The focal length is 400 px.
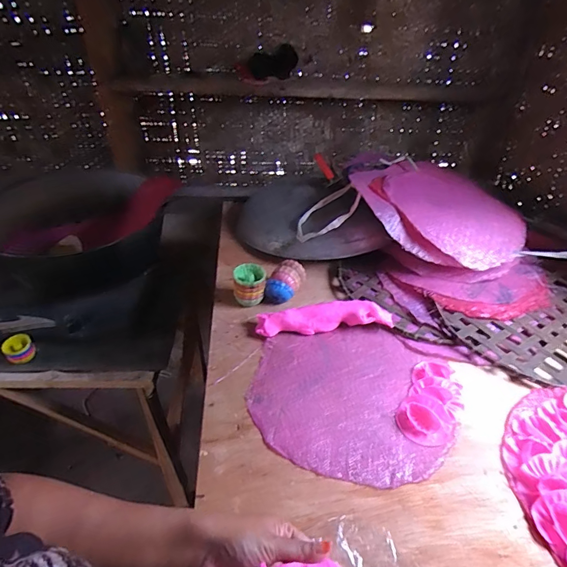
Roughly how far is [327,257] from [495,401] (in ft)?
1.410

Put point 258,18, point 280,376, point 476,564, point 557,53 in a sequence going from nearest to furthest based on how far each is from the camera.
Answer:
point 476,564 → point 280,376 → point 557,53 → point 258,18

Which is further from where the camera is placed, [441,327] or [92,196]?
[92,196]

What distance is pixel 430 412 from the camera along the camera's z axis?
0.592 meters

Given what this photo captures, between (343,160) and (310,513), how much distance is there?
35.46 inches

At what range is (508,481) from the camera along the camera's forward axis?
0.532 metres

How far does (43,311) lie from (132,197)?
40.1cm

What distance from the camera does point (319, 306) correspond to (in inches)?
29.27

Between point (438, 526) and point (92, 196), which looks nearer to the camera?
point (438, 526)

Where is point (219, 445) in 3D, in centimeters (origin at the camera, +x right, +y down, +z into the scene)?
(-9.1, 23.0, 56.5)

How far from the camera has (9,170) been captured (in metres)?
1.464

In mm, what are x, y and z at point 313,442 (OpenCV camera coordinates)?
(43, 226, 566)

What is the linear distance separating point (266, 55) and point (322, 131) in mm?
309

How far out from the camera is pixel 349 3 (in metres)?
1.230

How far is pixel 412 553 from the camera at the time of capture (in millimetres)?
465

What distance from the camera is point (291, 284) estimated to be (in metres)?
0.806

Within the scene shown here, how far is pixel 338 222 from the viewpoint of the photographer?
2.773ft

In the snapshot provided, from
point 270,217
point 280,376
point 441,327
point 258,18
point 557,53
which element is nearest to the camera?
point 280,376

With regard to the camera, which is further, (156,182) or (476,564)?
(156,182)

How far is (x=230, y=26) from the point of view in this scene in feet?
4.147

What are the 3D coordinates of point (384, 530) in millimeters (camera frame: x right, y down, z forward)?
(122, 299, 482)

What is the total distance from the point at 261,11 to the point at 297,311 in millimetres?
1064

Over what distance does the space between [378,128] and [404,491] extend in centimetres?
122.3
